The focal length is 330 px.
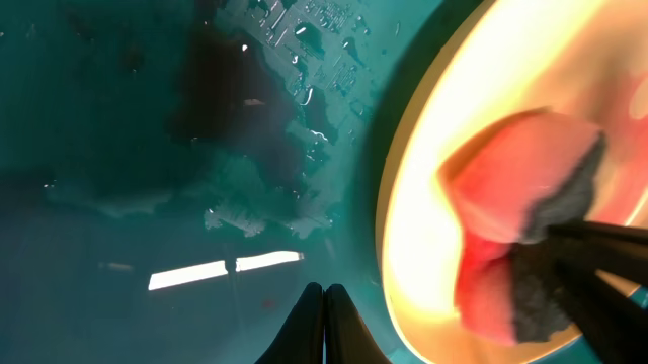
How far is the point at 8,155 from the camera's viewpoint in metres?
0.077

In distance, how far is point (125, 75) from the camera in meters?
0.079

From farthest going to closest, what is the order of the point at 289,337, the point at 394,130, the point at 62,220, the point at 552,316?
the point at 552,316
the point at 394,130
the point at 62,220
the point at 289,337

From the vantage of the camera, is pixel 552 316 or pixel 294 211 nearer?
pixel 294 211

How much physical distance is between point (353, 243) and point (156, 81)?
82 millimetres

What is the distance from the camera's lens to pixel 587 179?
0.383 ft

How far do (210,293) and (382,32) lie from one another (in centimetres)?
9.9

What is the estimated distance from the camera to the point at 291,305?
12.5cm

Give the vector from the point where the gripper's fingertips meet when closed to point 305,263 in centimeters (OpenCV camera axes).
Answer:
(-0.6, -0.5, 2.3)

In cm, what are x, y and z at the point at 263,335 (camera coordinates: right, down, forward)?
(-2.4, 5.8, 12.6)

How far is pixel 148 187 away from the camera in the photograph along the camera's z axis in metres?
0.090

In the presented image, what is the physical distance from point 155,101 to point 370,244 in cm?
8.5

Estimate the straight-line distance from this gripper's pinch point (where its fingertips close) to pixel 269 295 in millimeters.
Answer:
32

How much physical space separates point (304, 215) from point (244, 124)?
36 mm

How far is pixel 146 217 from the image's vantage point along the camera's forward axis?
0.093 meters

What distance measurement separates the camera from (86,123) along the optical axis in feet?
0.262

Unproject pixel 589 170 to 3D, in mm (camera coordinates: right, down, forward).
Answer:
(94, -5, 116)

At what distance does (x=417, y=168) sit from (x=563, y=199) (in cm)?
5.4

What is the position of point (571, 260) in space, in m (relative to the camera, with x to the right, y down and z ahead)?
(0.091, 0.029, 0.120)

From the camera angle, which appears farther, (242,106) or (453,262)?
(453,262)

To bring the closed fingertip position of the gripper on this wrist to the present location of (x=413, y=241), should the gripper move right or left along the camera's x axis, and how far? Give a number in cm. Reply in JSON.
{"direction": "right", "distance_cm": 3.5}

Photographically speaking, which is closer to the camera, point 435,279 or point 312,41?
point 312,41

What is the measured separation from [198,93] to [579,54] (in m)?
0.134

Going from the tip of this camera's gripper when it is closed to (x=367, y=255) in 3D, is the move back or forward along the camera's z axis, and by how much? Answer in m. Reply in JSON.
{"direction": "forward", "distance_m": 0.031}

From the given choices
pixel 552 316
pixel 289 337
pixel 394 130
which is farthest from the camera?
pixel 552 316

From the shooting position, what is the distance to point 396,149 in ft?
0.359

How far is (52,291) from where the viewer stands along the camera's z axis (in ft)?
0.301
